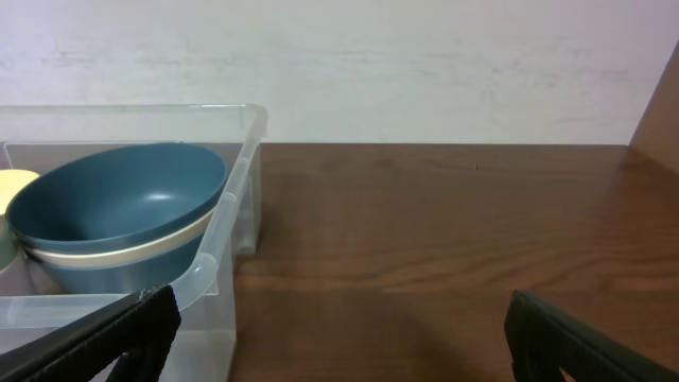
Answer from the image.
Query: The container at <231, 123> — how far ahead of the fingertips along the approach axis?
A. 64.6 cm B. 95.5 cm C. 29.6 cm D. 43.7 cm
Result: C. 29.6 cm
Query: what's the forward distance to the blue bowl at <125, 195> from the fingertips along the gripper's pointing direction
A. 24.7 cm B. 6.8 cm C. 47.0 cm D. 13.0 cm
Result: A. 24.7 cm
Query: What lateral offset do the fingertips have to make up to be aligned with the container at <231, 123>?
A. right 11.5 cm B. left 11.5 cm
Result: B. left 11.5 cm
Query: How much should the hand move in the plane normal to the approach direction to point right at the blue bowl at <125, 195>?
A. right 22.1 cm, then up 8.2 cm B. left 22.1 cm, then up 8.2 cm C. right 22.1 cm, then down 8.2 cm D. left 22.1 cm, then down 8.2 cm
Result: D. left 22.1 cm, then down 8.2 cm
